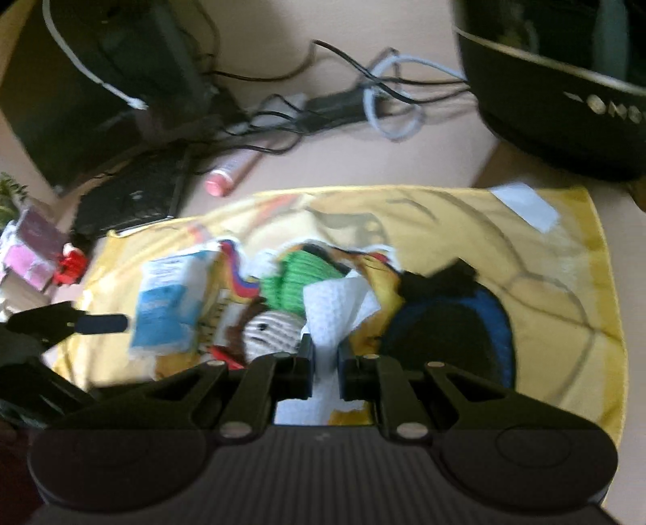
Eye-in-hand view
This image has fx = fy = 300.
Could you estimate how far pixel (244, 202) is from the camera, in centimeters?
33.7 cm or so.
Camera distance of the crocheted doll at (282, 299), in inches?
I'd estimate 8.9 in.
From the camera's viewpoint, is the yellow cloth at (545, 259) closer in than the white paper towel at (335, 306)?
nope
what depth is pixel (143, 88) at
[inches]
Roughly 11.5 in from the viewpoint.
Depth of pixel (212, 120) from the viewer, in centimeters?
Depth: 31.3 cm.
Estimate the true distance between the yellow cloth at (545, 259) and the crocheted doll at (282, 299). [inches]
The distance is about 8.5 in.
